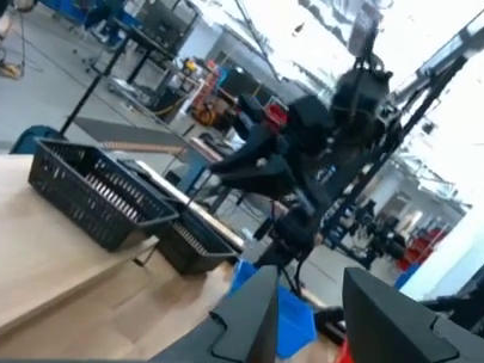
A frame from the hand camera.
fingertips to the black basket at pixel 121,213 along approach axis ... 313 mm
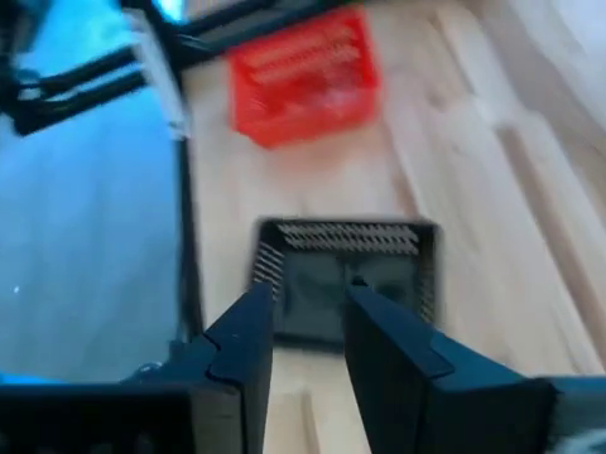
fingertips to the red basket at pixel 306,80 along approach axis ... 404 mm
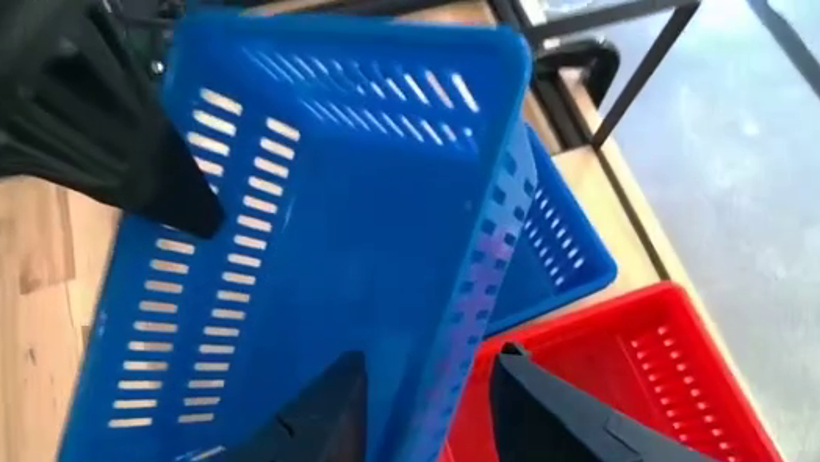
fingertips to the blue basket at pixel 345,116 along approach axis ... 91 mm
